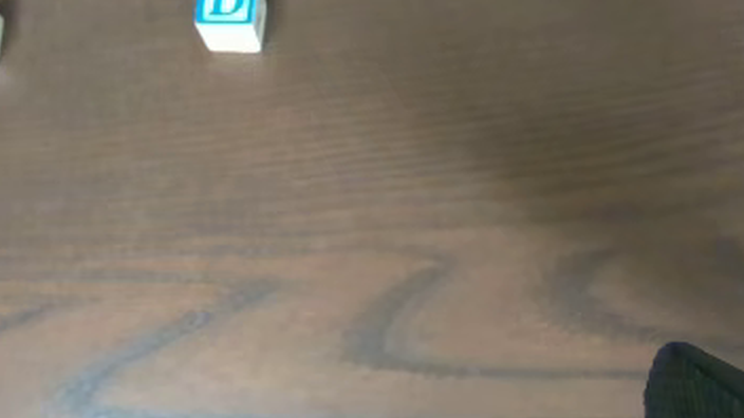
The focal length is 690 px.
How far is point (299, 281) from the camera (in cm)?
33.0
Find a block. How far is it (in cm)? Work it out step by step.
Pixel: (233, 7)
Endpoints: (195, 12), (265, 12)
Apparent size = 265 - 195 = 70 px
Physical size ≈ 3.5 cm
Distance = focal length · physical size / apparent size = 690 · 3.5 / 70 = 34.5 cm
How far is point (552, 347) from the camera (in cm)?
30.9
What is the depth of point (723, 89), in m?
0.34
